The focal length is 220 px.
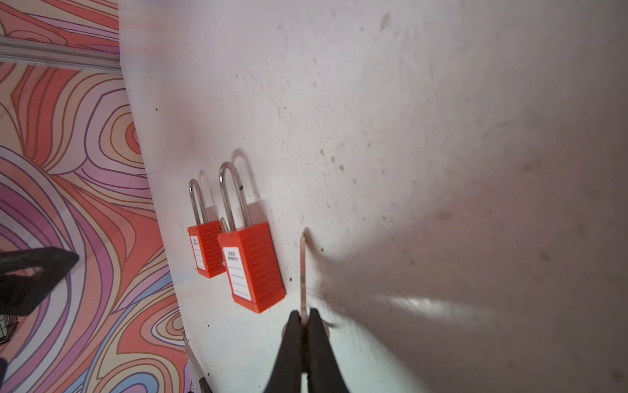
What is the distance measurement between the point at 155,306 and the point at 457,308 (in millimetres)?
765

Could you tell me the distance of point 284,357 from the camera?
2.66 inches

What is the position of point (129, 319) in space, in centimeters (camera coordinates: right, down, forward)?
(-45.6, 30.6, 58.4)

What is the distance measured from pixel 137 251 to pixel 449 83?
75.8cm

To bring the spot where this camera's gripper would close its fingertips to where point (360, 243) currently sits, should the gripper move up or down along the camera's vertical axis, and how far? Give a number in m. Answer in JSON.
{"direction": "up", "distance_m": 0.034}

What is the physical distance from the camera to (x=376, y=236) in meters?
0.078

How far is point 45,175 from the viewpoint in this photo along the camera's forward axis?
20.33 inches

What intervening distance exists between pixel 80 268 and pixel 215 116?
2.122 ft

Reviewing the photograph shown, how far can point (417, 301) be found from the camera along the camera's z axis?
7.1 cm

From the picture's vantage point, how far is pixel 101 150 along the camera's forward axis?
0.582 meters

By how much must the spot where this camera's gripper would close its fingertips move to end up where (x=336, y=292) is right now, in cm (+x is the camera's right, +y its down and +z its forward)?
(1.7, -0.9, 0.6)

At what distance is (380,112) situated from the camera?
0.221ft

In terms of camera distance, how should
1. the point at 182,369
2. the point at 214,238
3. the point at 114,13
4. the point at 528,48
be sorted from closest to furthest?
the point at 528,48 → the point at 214,238 → the point at 114,13 → the point at 182,369

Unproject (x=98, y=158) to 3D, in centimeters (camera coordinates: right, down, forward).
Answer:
(-53.1, -9.3, 57.8)

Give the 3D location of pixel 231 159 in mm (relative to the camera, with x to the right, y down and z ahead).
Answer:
(-50, -24, 156)

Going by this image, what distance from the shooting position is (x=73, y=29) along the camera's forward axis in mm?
499

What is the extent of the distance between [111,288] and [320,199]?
0.724 metres

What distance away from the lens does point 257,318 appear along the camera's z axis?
17.8 cm

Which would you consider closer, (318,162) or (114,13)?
(318,162)

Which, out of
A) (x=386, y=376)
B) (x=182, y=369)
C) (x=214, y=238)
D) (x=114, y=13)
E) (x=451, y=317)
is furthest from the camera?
(x=182, y=369)

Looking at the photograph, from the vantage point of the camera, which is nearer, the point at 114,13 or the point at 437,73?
the point at 437,73

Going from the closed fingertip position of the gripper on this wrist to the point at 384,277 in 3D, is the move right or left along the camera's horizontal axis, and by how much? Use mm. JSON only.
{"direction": "right", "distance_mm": 31}

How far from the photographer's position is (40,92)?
0.525 metres

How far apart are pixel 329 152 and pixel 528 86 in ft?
0.179

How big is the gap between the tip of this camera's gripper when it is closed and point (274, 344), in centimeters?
8.8

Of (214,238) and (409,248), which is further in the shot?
(214,238)
